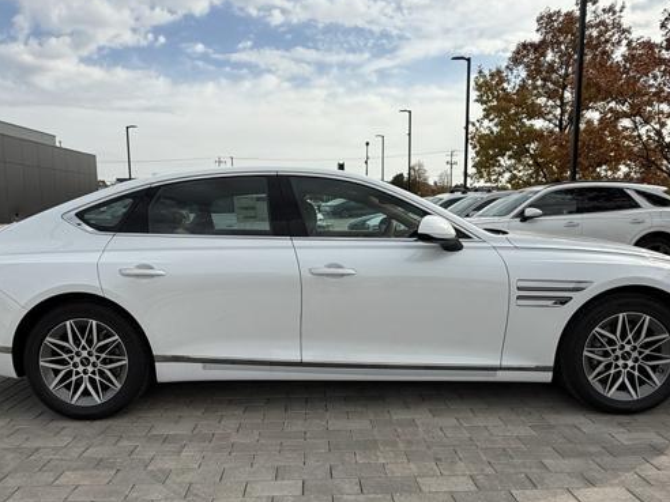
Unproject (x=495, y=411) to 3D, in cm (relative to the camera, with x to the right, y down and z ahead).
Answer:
(109, 110, 367)

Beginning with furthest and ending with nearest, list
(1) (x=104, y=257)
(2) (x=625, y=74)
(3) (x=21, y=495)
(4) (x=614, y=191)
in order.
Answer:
(2) (x=625, y=74), (4) (x=614, y=191), (1) (x=104, y=257), (3) (x=21, y=495)

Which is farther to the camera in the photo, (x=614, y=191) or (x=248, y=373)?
(x=614, y=191)

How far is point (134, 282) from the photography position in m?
3.41

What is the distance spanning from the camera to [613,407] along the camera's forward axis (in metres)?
3.56

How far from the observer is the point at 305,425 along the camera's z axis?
346 cm

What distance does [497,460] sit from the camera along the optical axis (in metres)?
3.00

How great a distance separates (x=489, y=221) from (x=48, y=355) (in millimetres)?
6698

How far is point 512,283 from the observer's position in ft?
11.4

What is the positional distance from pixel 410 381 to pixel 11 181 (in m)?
38.6

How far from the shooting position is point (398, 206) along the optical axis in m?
3.63

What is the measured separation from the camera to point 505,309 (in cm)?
348

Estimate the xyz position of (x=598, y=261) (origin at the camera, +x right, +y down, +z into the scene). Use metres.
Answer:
(1.71, 0.07, 3.55)

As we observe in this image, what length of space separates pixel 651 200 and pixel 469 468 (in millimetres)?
7557

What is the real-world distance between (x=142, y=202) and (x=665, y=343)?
3.61 meters

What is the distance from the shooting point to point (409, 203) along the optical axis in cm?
362

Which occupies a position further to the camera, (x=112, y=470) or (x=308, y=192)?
(x=308, y=192)

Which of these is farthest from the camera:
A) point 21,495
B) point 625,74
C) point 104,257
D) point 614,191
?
point 625,74

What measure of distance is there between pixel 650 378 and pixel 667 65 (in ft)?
37.5

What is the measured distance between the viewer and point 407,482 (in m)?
2.77

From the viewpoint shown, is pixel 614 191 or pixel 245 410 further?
pixel 614 191

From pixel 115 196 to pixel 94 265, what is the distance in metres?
0.53

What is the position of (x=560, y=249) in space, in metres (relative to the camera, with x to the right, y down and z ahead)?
(1.50, -0.01, 3.63)
